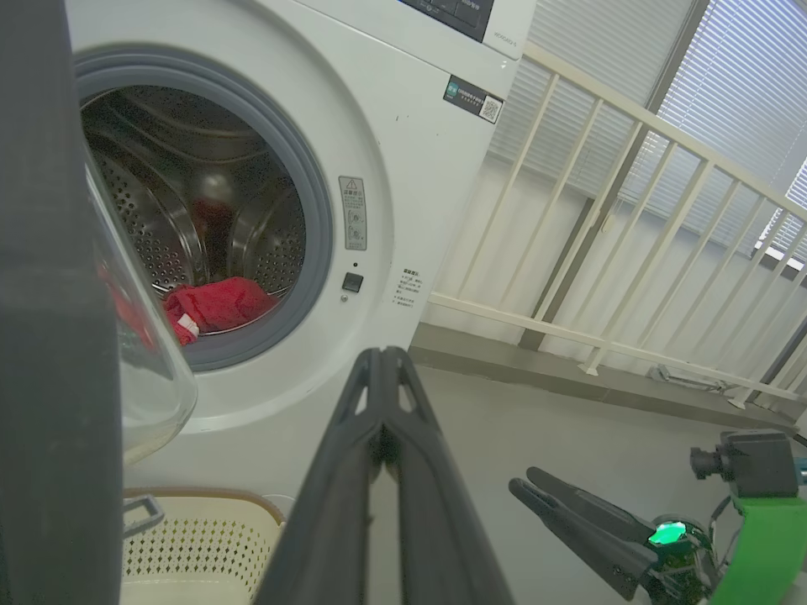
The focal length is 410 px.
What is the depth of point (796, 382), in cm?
195.3
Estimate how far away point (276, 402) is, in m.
0.513
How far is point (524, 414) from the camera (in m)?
1.272
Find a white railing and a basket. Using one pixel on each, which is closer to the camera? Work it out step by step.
White railing: pixel (768, 324), depth ~ 178.5 cm
Basket: pixel (197, 557), depth ~ 54.2 cm
Comparison: 54.2 < 178.5
Closer to the camera: basket
